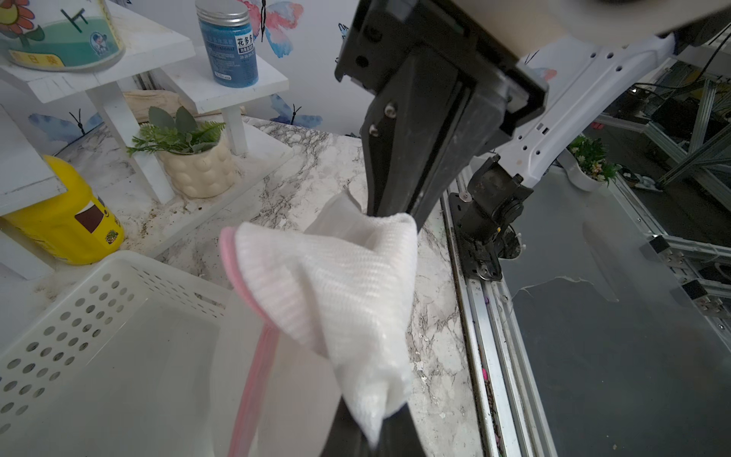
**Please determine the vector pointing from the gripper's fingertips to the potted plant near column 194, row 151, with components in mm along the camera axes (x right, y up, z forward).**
(-255, 162, 278)

